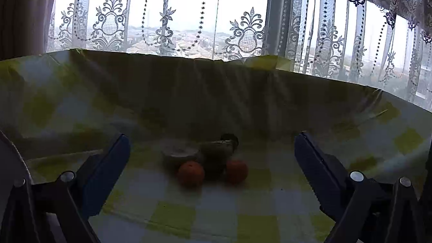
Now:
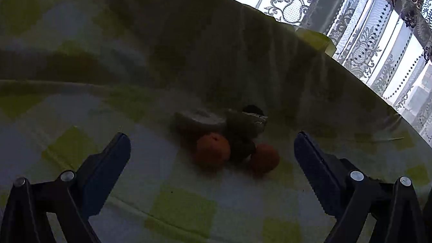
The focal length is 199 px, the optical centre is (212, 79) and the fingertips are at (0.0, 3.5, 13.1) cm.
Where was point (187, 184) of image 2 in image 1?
[177, 199]
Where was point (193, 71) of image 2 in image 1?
[175, 120]
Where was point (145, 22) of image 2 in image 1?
[129, 94]
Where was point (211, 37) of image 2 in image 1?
[179, 92]
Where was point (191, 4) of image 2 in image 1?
[156, 72]
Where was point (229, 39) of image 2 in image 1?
[193, 89]
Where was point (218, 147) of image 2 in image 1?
[192, 170]
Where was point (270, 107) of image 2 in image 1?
[244, 129]
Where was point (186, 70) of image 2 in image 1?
[169, 121]
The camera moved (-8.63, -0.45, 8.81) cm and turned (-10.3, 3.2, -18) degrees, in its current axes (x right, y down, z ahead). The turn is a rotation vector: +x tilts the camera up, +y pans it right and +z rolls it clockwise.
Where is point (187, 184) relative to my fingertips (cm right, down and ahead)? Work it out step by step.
In image 1: (177, 199)
Lens distortion: too large to triangulate
Depth by eye ≈ 18.1 cm
Right of the camera ≈ -2.6 cm
Down from the camera ≈ 10.7 cm
From the fingertips = (right, down, depth) − fingertips = (-2.6, 10.7, 18.1) − (0.0, 3.5, 13.1) = (-2.6, 7.2, 5.0) cm
Between the fingers? no
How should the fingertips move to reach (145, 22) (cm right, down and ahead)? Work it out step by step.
In image 1: (129, 94)
Lens distortion: too large to triangulate
Depth by eye ≈ 31.2 cm
Right of the camera ≈ -11.3 cm
Down from the camera ≈ -9.6 cm
From the fingertips = (right, down, depth) − fingertips = (-11.3, -9.6, 31.2) − (0.0, 3.5, 13.1) = (-11.3, -13.1, 18.1) cm
Between the fingers? no
